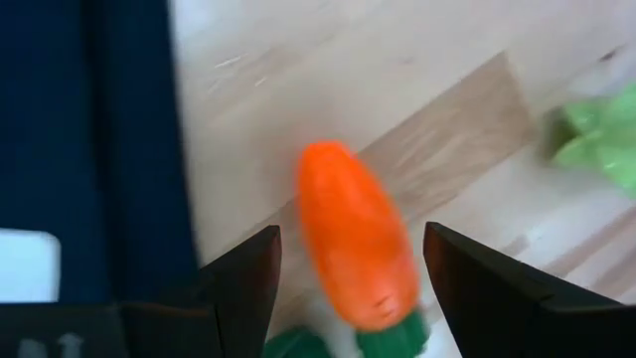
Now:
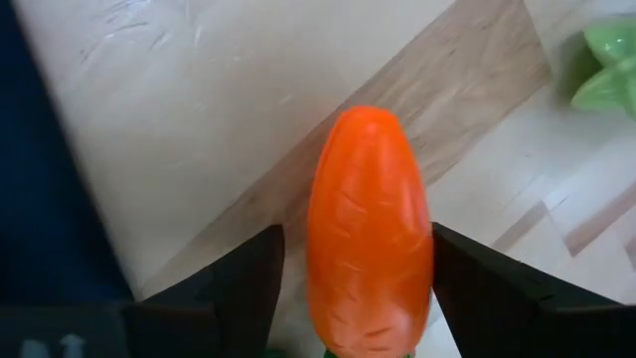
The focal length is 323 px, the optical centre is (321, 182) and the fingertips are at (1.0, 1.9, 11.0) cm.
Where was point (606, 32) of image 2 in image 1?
[581, 108]
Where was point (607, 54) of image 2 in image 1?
[582, 124]
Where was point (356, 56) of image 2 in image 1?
[379, 111]
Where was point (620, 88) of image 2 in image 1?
[592, 152]
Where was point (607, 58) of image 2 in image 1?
[582, 127]
